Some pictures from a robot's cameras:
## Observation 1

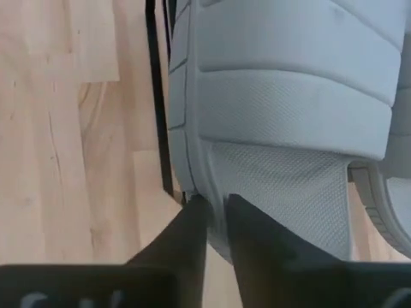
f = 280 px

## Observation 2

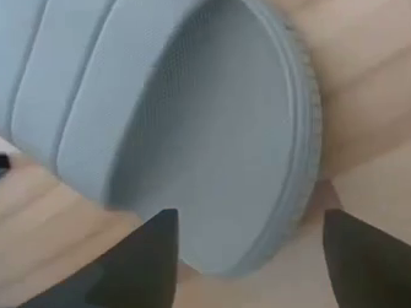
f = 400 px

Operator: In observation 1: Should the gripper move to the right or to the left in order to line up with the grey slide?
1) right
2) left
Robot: 1) right
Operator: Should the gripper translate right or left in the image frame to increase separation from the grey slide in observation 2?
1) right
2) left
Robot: 1) right
